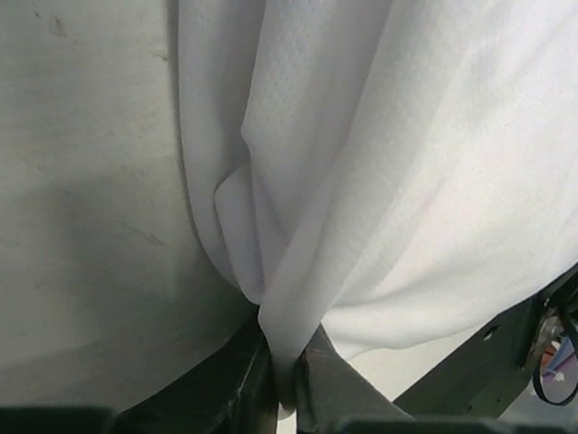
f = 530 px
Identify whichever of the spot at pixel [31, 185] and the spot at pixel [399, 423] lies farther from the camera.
the spot at pixel [31, 185]
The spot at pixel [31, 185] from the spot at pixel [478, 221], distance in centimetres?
My estimate is 12.8 centimeters.
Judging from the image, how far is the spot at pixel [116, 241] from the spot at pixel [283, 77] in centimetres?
Approximately 4.7 centimeters.
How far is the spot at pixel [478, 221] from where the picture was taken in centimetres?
I'd say 16.7 centimeters.
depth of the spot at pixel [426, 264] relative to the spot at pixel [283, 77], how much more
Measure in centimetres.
It's 5.0 centimeters farther away.
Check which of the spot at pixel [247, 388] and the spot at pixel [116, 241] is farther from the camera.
The spot at pixel [116, 241], by depth.
